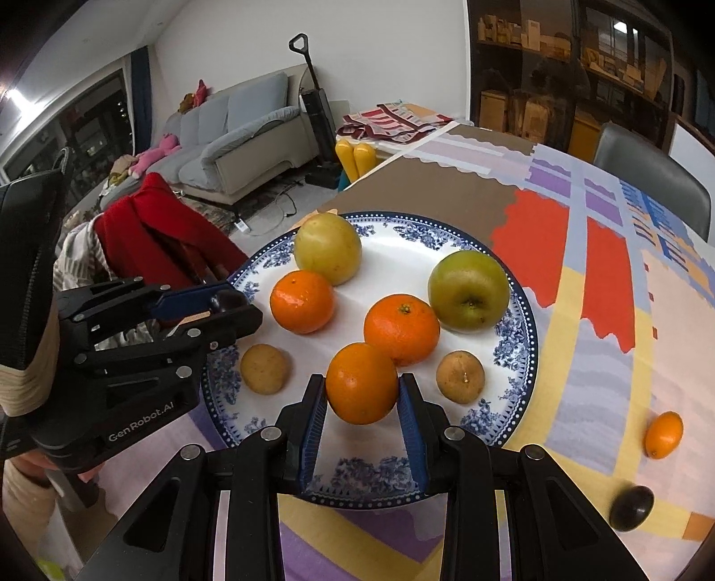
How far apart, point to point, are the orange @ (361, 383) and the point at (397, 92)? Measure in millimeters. 1724 millimetres
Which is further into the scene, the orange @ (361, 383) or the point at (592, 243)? the point at (592, 243)
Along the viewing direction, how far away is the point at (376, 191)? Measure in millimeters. 281 millimetres
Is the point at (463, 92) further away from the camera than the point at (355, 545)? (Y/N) Y
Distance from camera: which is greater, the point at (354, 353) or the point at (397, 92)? the point at (397, 92)
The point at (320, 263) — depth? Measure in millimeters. 173 millimetres
